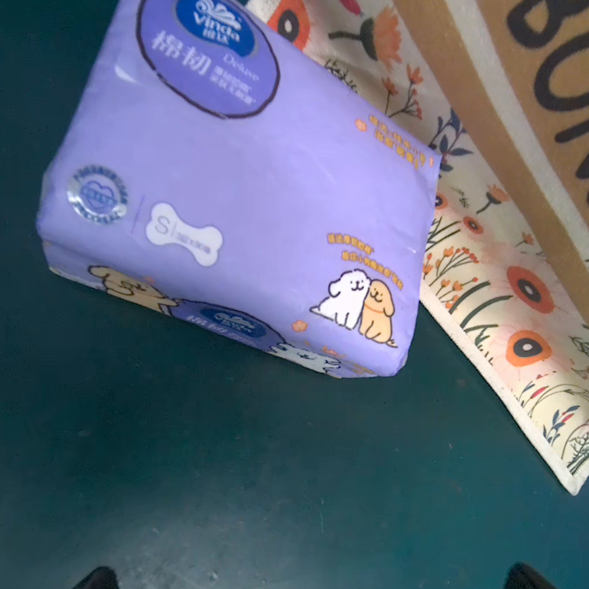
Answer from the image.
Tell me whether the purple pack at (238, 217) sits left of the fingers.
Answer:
yes
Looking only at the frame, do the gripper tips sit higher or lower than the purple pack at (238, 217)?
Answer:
lower
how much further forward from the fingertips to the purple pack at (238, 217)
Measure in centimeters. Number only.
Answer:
6.2
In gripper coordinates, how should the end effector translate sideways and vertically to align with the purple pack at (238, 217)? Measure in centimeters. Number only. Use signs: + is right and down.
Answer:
(-2.4, -6.3)
